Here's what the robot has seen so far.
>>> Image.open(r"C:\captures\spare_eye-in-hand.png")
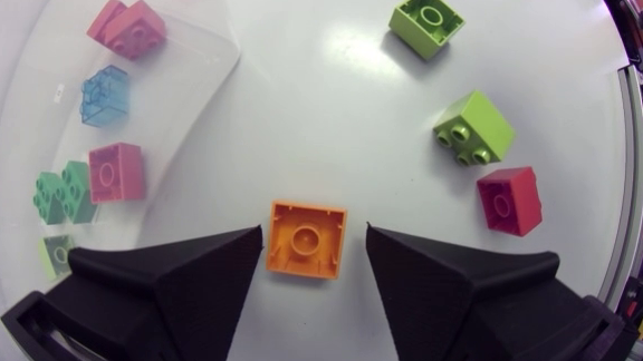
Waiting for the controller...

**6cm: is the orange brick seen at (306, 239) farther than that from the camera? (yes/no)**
Yes

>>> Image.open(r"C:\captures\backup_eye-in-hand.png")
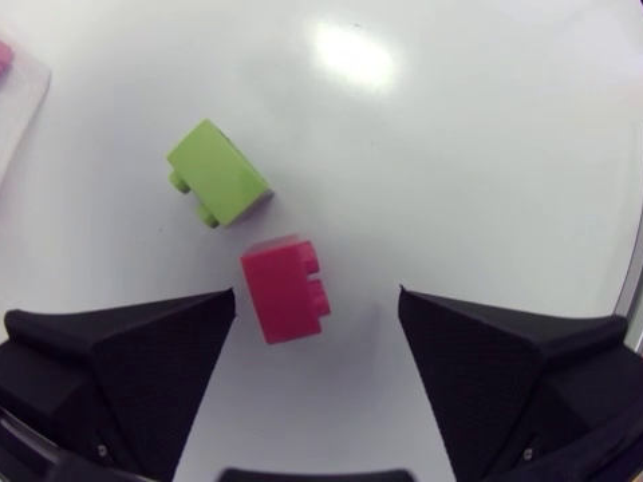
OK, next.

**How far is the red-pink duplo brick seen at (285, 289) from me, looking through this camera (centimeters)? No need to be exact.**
10

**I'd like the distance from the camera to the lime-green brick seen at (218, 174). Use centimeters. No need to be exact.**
9

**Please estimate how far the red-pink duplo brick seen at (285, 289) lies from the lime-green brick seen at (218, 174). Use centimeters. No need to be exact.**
4

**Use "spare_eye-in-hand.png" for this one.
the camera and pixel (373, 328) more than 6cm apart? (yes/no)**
Yes

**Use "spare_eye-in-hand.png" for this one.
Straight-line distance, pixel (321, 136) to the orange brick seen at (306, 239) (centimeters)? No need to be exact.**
5

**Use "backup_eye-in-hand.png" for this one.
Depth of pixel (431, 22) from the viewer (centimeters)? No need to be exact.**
12

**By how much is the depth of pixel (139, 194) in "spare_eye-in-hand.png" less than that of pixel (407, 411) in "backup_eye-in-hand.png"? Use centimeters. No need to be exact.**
3

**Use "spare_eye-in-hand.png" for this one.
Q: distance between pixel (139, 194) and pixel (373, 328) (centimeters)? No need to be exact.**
15

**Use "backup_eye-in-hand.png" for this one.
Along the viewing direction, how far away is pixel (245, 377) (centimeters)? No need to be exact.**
13

